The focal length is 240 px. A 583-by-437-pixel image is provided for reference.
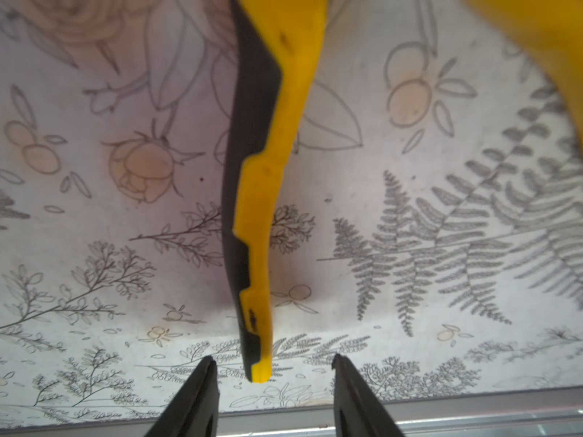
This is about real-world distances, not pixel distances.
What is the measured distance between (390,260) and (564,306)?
0.269ft

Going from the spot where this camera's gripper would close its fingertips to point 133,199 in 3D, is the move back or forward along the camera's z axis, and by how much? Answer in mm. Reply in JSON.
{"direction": "back", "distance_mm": 27}

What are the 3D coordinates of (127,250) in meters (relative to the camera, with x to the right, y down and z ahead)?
(-0.052, 0.009, 0.075)

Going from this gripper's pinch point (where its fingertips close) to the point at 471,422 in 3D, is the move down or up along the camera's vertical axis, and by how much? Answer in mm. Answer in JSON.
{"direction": "down", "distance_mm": 68}

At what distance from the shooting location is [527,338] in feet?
0.37

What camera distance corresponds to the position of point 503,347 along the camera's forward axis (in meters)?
0.12

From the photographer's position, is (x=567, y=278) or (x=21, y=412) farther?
(x=21, y=412)

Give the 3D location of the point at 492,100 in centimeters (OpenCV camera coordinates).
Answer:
(4.6, -2.5, 5.9)

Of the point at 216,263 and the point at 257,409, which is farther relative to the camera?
the point at 257,409

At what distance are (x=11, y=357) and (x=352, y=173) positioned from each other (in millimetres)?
162

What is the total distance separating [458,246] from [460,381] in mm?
96

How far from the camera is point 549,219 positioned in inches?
3.09

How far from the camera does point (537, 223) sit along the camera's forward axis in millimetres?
79

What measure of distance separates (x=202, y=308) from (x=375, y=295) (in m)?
0.07

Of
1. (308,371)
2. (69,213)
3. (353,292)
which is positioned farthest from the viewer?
(308,371)

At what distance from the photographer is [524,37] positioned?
0.05 meters

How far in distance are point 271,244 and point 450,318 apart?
0.08 metres

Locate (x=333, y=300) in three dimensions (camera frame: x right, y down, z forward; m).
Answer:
(0.016, 0.029, 0.092)

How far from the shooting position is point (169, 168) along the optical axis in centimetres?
6.2

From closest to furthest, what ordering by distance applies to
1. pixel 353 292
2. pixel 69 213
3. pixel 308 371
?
pixel 69 213
pixel 353 292
pixel 308 371

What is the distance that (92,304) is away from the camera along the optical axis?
0.09 m

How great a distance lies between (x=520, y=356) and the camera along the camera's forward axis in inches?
4.84

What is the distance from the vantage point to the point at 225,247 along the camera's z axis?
0.07 m

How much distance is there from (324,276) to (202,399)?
52 millimetres

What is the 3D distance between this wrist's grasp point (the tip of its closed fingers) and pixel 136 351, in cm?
6.5

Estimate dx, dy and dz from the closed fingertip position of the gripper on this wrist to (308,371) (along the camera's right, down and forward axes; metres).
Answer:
(0.012, 0.016, 0.024)
